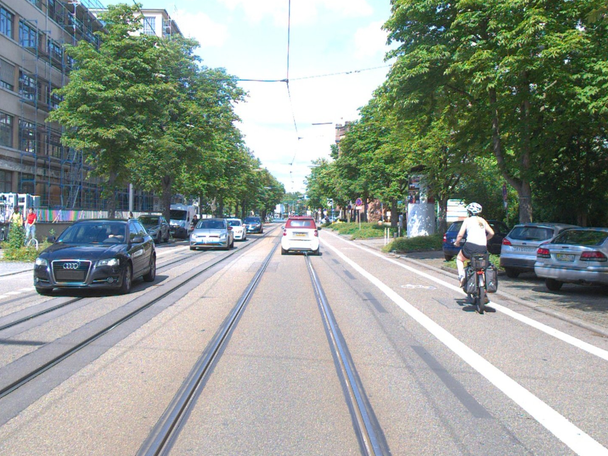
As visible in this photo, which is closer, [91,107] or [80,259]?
[80,259]

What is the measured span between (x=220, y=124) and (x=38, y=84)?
21897 mm

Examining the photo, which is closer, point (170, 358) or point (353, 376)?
point (353, 376)

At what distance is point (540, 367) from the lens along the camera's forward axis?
7.41 m

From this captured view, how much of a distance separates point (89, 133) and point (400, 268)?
1618 centimetres

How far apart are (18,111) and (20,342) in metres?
50.7

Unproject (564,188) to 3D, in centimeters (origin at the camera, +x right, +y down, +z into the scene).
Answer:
(1152, -167, 3032)

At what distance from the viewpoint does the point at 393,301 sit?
13059 mm

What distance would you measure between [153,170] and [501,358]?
128ft

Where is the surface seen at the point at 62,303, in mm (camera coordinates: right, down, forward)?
(-4224, 1253, 11990)

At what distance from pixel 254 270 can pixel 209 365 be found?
12.8m

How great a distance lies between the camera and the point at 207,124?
148 feet

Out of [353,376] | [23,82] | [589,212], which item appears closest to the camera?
[353,376]

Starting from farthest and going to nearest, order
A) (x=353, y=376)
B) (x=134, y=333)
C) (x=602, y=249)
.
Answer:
(x=602, y=249), (x=134, y=333), (x=353, y=376)

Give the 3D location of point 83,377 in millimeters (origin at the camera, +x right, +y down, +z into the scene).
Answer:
(-2071, 1340, 6445)

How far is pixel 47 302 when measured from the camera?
1202 centimetres

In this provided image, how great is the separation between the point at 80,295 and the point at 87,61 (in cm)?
2080

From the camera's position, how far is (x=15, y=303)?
38.9 feet

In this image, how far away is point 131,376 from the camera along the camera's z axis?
650 centimetres

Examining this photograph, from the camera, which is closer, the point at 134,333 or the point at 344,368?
the point at 344,368

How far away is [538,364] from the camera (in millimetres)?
7541

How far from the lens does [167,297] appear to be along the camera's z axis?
1297cm

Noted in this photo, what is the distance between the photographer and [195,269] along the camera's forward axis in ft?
64.9
